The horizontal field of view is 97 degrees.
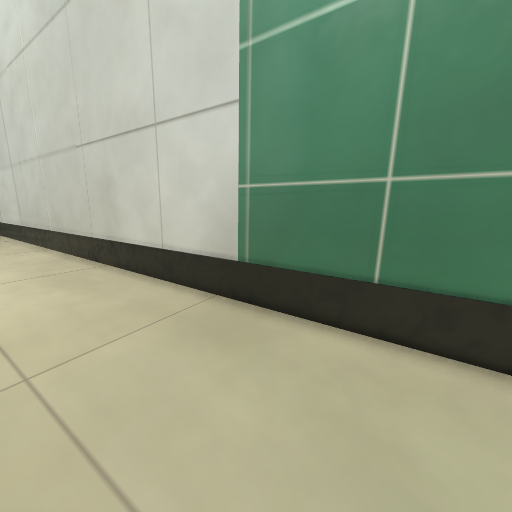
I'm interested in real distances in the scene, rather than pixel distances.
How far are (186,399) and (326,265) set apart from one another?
25.4cm

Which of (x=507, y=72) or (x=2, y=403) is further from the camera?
(x=507, y=72)

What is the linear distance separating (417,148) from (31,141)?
1284 mm

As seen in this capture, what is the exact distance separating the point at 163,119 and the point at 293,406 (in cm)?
56.8

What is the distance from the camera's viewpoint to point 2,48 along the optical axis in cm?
90.2

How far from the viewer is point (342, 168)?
1.048 feet

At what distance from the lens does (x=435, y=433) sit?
0.186m

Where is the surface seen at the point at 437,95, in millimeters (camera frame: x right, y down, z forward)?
(205, -181, 256)

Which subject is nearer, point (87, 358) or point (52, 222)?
point (87, 358)

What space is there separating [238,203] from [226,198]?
30 millimetres

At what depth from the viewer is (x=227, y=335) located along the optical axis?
0.326 meters

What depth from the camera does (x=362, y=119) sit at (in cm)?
29.8

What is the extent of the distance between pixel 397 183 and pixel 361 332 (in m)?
0.212

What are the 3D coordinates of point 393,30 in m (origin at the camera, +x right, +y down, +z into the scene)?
(0.162, -0.266, 0.268)

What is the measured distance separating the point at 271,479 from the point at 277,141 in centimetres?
39.5

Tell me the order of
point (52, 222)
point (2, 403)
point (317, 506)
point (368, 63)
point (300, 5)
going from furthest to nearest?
point (52, 222), point (300, 5), point (368, 63), point (2, 403), point (317, 506)

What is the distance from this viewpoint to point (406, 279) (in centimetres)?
29.9

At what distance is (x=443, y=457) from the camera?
168 mm

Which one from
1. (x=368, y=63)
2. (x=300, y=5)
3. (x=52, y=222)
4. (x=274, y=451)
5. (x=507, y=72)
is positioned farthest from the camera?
(x=52, y=222)

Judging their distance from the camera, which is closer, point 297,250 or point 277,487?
point 277,487

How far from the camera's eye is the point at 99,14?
0.550 meters

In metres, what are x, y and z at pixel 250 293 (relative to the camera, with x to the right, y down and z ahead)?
(-0.010, 0.072, 0.433)

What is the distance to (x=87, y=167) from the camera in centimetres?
69.4
